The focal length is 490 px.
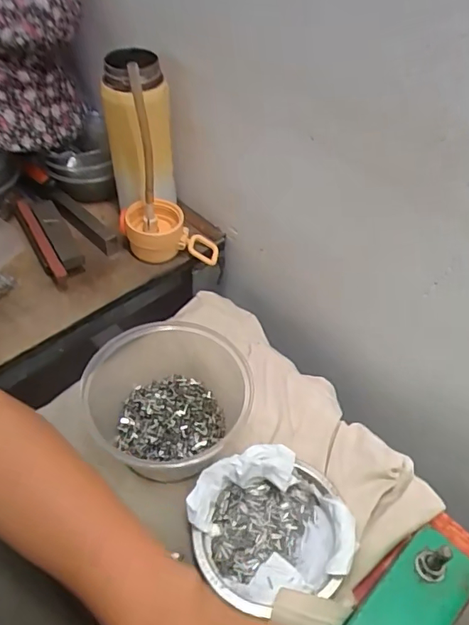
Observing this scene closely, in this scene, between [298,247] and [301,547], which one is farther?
[298,247]

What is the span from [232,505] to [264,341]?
19.2 centimetres

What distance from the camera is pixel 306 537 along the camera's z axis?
408mm

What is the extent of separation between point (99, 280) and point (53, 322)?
73mm

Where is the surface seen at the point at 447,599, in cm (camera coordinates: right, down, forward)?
(14.7, 19.9, 33.8)

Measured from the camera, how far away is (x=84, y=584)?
27.6cm

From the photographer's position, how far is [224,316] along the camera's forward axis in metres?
0.573

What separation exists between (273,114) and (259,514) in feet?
1.200

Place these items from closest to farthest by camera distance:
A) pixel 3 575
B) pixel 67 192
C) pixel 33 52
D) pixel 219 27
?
pixel 3 575 → pixel 219 27 → pixel 33 52 → pixel 67 192

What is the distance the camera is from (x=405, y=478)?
1.436ft

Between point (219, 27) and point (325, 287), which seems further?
point (325, 287)

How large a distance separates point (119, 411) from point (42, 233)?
0.227m

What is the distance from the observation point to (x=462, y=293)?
1.325ft

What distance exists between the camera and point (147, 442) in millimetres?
447

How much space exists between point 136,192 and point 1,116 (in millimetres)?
155

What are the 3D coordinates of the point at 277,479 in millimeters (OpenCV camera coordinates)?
(37, 142, 416)

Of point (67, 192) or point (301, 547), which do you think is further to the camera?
point (67, 192)

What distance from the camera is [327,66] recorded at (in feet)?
1.308

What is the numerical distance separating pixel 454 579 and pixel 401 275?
24.3 centimetres

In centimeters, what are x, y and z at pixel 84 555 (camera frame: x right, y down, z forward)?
(-8.6, 13.9, 28.0)

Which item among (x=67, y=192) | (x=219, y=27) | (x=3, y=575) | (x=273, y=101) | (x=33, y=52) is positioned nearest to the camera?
(x=3, y=575)

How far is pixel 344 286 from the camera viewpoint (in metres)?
0.499

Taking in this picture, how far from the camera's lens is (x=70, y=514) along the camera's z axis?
292mm
